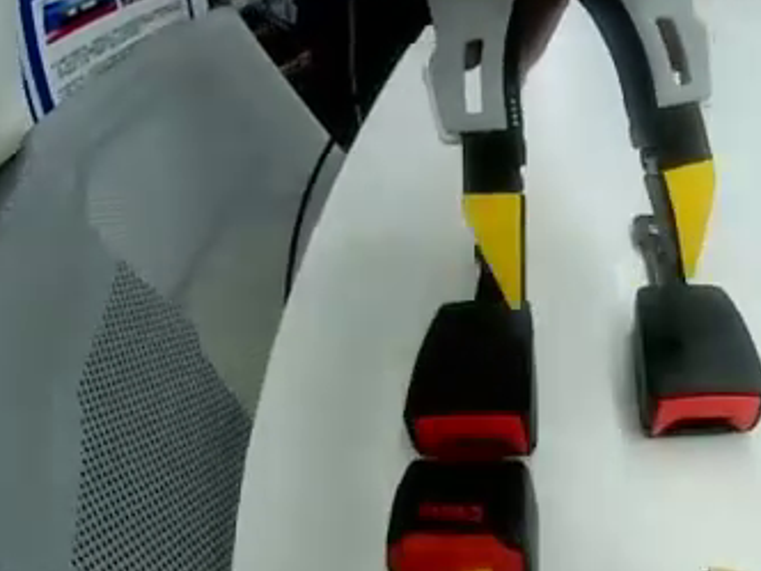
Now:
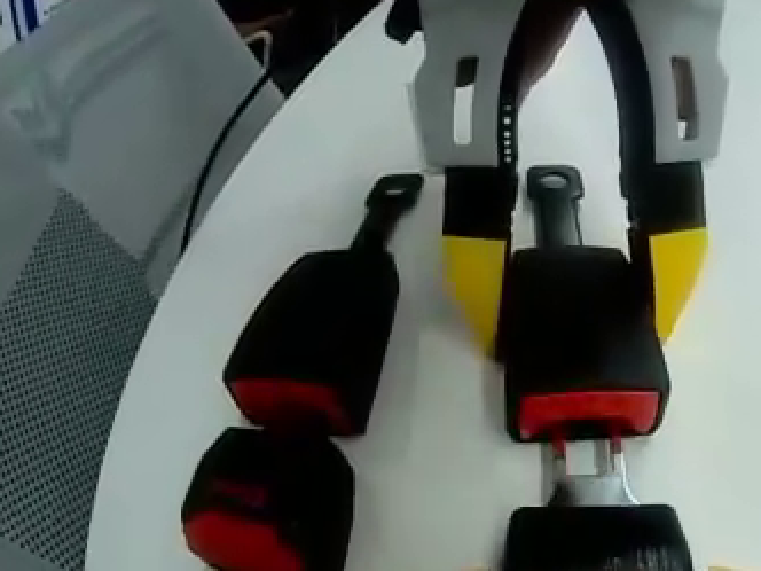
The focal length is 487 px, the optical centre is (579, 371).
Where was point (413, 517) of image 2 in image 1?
[584, 516]
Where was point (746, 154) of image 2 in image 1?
out of view
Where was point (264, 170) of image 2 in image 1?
[343, 225]
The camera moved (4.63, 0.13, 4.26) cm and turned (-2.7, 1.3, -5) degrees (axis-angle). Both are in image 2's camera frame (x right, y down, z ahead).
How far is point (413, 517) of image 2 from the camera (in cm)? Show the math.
Match in image 1: (584, 516)
Lens distortion: too large to triangulate
Estimated depth ~ 14.4 cm
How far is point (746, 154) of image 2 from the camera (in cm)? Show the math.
Match in image 1: out of view, so can't triangulate
Estimated depth ~ 28.4 cm
